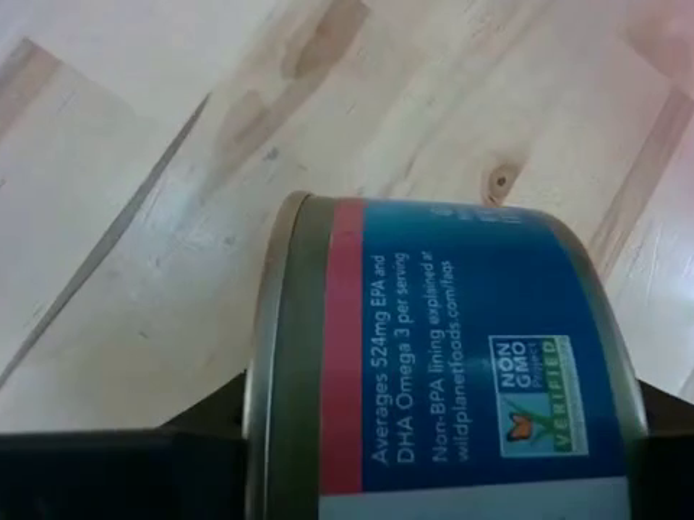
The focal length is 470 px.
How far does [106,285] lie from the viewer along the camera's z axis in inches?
4.89

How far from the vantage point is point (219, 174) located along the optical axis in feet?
0.425

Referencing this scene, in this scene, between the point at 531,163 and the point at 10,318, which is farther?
the point at 531,163

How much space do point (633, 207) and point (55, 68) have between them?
0.574ft

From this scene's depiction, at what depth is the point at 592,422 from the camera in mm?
53

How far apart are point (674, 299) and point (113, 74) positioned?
0.184 metres

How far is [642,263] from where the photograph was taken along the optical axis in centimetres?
15.0

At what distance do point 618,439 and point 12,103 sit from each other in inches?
5.81

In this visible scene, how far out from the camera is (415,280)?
61 millimetres

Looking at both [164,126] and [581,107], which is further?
[581,107]

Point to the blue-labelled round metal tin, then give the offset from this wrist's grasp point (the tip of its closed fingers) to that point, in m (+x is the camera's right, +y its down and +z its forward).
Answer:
(446, 382), offset (-0.006, -0.003, -0.053)

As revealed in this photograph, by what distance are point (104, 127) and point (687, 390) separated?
0.196 metres

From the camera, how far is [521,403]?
54 mm

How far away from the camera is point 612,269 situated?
0.485 ft

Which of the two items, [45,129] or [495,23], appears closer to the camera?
[45,129]

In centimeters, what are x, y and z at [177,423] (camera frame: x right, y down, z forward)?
(-2.2, 2.2, 6.3)

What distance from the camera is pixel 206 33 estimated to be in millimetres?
130

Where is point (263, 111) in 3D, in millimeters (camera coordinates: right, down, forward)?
(-23, -41, 132)
